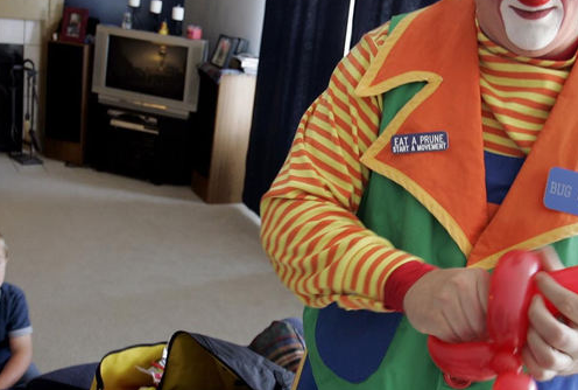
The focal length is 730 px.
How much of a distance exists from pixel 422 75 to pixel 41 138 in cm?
556

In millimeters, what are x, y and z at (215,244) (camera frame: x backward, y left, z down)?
(-4383, 439, 293)

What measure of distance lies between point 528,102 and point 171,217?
4108 mm

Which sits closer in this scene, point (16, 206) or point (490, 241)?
point (490, 241)

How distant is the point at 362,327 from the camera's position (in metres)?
0.81

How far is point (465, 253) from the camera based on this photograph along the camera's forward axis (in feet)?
2.51

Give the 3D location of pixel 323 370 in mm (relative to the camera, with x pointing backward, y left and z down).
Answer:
(-861, -41, 204)

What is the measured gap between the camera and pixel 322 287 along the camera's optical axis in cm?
75

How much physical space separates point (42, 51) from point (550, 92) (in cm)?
553

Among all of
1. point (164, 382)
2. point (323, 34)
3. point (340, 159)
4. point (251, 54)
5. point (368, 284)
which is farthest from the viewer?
point (251, 54)

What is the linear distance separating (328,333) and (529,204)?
0.89 feet

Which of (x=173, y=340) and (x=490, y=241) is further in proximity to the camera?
(x=173, y=340)

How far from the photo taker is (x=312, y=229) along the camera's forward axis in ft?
2.50

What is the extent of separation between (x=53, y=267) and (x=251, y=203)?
1.60m

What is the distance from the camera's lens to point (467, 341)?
621 mm

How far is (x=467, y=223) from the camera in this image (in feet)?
2.50

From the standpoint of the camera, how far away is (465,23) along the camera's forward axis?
0.83 meters

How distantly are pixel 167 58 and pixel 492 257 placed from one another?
4.82 m

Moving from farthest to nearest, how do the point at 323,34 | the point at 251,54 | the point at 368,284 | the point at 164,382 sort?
the point at 251,54
the point at 323,34
the point at 164,382
the point at 368,284

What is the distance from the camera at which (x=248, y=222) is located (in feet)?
16.0

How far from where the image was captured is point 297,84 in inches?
171

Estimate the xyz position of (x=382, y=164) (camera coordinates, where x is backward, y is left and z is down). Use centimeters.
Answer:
(-80, -10, -3)
